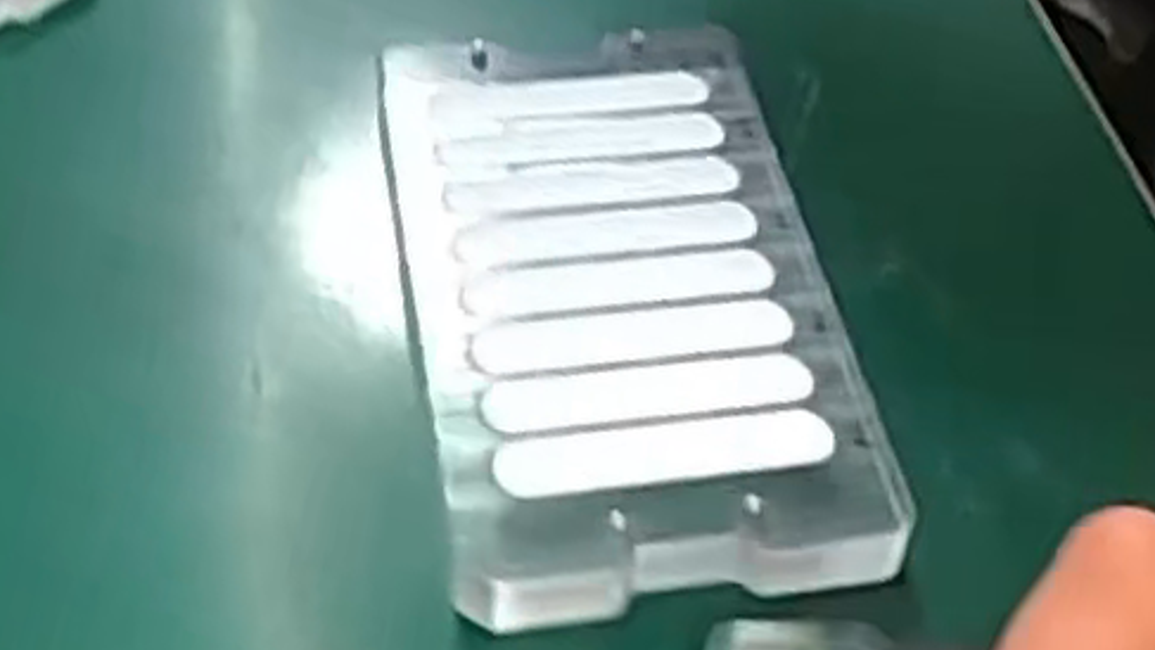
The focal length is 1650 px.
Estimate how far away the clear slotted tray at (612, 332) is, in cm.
27.8
